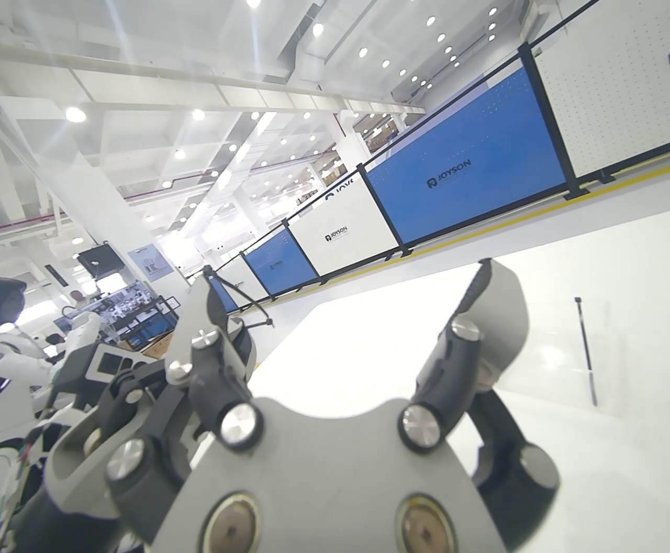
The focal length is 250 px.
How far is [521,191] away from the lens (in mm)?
1933

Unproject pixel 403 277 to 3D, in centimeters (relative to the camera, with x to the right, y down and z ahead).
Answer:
(61.9, 11.9, 218.3)

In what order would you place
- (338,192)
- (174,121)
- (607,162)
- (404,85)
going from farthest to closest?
(404,85), (174,121), (338,192), (607,162)

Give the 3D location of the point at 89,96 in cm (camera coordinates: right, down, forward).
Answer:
(-389.0, -263.5, 362.1)

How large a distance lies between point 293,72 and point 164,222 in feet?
14.84

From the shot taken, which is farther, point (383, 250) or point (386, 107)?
point (386, 107)

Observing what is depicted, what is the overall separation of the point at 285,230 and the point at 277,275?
89.6 cm

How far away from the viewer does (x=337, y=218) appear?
2.89 m

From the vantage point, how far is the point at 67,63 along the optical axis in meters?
3.46

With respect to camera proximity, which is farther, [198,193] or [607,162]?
[198,193]

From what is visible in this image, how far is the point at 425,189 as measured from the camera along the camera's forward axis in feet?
7.47

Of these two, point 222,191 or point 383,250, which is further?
point 222,191

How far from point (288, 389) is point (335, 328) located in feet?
0.60

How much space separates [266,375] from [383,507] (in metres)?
0.59

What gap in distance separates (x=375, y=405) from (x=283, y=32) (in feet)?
20.59

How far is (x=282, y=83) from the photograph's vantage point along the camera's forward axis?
210.41 inches

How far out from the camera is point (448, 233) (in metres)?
2.37

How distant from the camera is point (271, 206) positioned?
6.09 metres

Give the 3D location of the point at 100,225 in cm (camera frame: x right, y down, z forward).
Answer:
(-434.1, -71.2, 426.4)

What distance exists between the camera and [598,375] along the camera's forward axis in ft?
0.69

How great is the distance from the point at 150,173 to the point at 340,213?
4955 mm

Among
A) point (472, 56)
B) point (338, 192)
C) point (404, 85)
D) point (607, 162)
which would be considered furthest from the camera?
point (404, 85)

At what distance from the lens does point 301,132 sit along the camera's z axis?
614.0 cm
